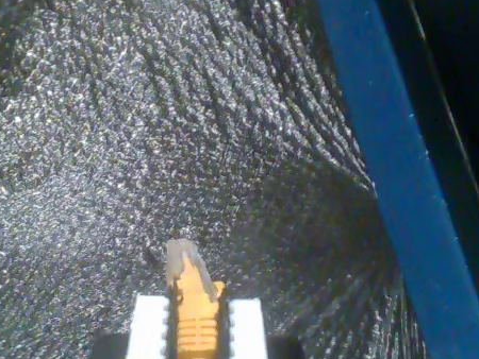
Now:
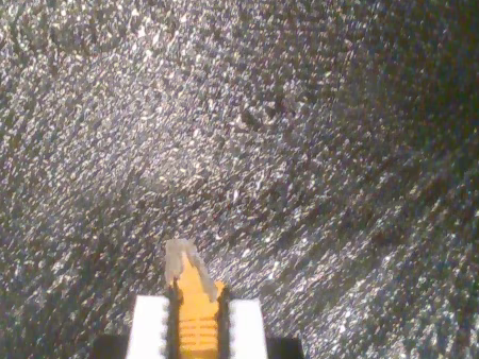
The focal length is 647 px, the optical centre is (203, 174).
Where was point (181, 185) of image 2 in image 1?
[85, 312]
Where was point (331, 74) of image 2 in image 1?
[219, 224]
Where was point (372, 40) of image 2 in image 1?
[254, 198]
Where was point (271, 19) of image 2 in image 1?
[174, 173]
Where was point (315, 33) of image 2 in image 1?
[209, 188]
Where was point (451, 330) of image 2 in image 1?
out of view
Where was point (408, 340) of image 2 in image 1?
out of view
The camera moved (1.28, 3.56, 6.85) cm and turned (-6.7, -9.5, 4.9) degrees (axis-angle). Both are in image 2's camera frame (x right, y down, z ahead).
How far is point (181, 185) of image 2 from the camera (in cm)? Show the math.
Match in image 1: (85, 312)
Lens distortion: small
With the camera's turn undone = (85, 312) rotated by (6.7, 9.5, -4.9) degrees = (203, 238)
Parallax in y = 238 - 185 = 53 px
Pixels from centre = 238 - 174 = 64 px
Depth = (focal length · move down - pixels from centre · move ahead) / parallax = (647 · 3.56 - 64 · 6.85) / 53 = (2303.32 - 438.4) / 53 = 1864.92 / 53 = 35.2 cm
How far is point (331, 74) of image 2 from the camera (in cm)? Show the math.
Match in image 1: (219, 224)
Lens distortion: small
With the camera's turn undone = (219, 224) rotated by (6.7, 9.5, -4.9) degrees = (329, 142)
Parallax in y = 142 - 74 = 68 px
Pixels from centre = 142 - 174 = -32 px
Depth = (focal length · move down - pixels from centre · move ahead) / parallax = (647 · 3.56 - (-32) · 6.85) / 68 = (2303.32 - (-219.2)) / 68 = 2522.52 / 68 = 37.1 cm
